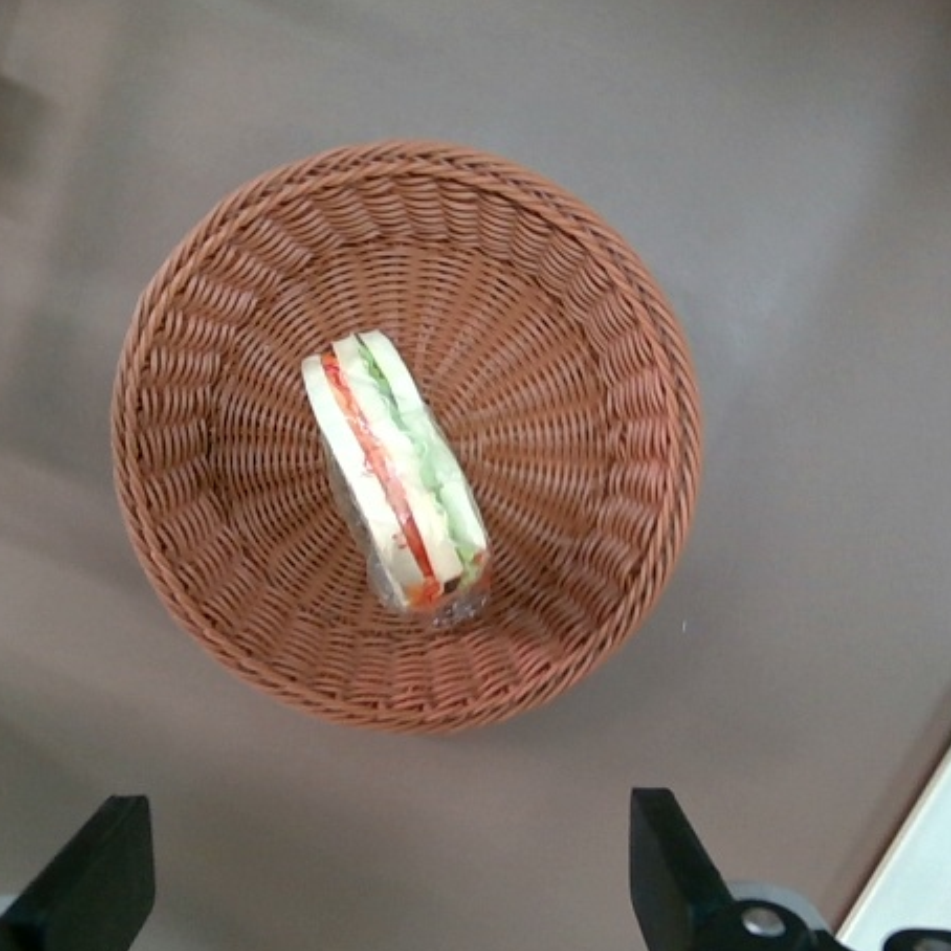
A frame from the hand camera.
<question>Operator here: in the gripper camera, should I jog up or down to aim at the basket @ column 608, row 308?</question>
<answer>Up.</answer>
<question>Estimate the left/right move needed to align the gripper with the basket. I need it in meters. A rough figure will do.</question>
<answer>0.09 m right.</answer>
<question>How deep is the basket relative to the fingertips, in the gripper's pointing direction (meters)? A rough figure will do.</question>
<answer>Roughly 0.26 m.</answer>
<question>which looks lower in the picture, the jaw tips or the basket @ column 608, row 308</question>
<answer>The jaw tips.</answer>
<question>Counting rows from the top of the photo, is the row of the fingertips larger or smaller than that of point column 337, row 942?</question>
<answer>Smaller.</answer>
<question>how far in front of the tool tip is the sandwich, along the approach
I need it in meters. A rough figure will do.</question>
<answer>Roughly 0.21 m.</answer>
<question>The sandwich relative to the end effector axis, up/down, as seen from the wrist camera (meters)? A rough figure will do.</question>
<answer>0.03 m up.</answer>
